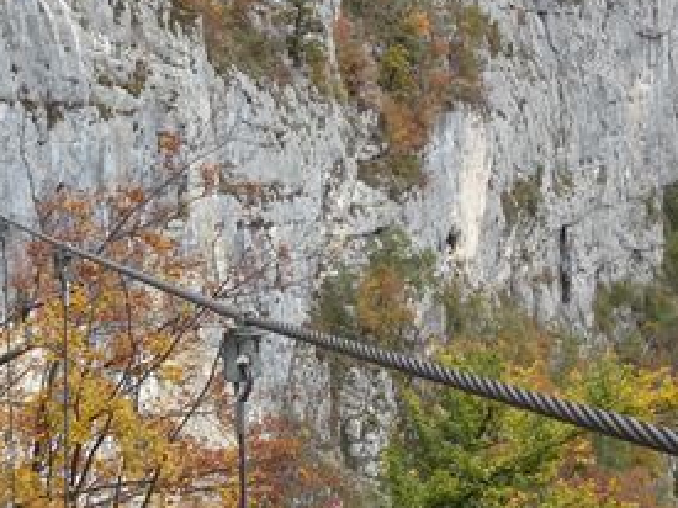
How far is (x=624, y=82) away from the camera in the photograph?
3868cm

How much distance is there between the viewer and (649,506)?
1083 inches

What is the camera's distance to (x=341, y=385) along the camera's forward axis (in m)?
19.8

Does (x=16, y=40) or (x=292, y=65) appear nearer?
(x=16, y=40)

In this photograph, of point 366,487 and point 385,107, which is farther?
point 385,107

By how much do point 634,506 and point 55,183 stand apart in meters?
8.43

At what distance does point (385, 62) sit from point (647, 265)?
22.4 metres

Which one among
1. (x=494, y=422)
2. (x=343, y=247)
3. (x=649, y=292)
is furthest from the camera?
(x=649, y=292)

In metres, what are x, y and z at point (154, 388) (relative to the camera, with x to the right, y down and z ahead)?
(-2.45, 1.77, 12.09)

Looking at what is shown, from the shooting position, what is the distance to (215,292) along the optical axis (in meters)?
11.3

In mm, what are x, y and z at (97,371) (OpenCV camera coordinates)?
(-2173, 1034, 8219)

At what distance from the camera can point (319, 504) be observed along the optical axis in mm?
16073

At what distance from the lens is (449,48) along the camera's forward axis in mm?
28005

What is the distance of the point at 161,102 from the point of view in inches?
542

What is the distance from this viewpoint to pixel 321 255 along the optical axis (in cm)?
1971

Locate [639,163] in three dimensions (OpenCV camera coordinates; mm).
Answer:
(15198, -4519, 40267)

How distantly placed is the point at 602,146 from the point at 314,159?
22.4 metres

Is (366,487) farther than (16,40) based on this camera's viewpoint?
Yes

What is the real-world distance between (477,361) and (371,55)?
1422 centimetres

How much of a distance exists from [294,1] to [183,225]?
7193mm

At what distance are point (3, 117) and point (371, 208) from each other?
12065 mm

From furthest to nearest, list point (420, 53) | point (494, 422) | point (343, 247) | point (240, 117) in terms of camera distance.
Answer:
point (420, 53), point (343, 247), point (240, 117), point (494, 422)

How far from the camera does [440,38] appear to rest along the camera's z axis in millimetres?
27286
